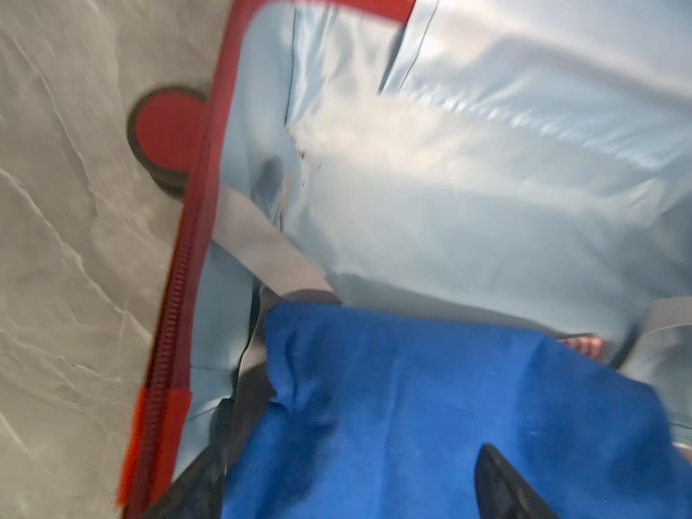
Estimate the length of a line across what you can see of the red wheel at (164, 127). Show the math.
Actual size ≈ 5.4 cm
Opposite edges: (153, 179), (174, 85)
Size in pixels = √((174 - 153)² + (179 - 85)²) = 96 px
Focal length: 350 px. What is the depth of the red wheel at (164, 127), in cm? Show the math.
Distance = focal length · actual size / size in pixels = 350 · 5.4 / 96 = 19.7 cm
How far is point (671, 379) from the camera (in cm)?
28.1
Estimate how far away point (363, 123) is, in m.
0.26
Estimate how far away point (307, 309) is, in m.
0.18
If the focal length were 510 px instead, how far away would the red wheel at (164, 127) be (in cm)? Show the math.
Distance = focal length · actual size / size in pixels = 510 · 5.4 / 96 = 28.7 cm
